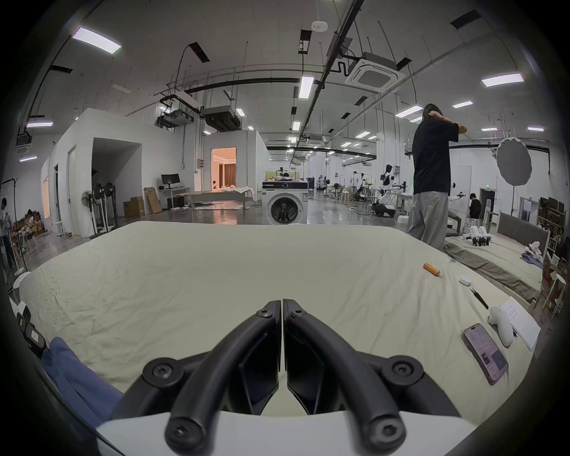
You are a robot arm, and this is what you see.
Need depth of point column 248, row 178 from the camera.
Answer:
6.79 m.
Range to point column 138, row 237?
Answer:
0.71 m.
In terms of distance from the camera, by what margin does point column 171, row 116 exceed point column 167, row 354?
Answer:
3.96 m.
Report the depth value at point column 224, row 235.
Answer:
0.82 m.
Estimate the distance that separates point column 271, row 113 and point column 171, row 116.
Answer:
5.41 m.
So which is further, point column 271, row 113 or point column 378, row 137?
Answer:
Point column 271, row 113.
